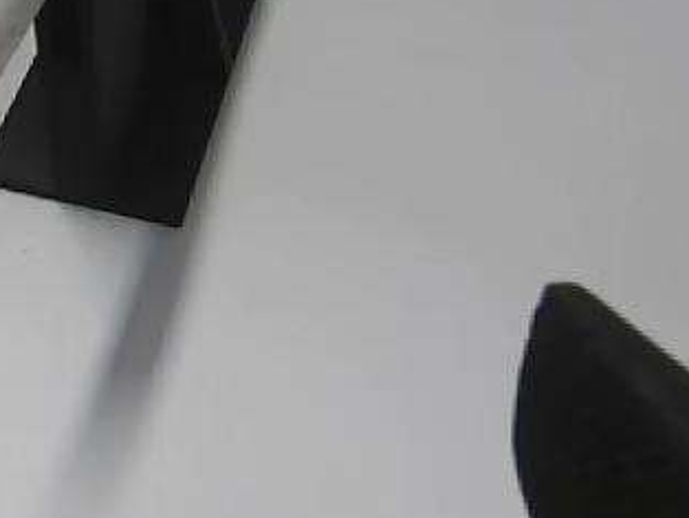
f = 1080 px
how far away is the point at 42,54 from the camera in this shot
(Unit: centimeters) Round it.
32

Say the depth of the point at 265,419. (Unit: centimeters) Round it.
35

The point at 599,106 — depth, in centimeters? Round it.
45

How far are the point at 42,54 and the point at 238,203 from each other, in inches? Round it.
4

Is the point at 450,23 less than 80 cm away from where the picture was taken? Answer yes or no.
yes

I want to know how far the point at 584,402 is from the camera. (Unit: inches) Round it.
4

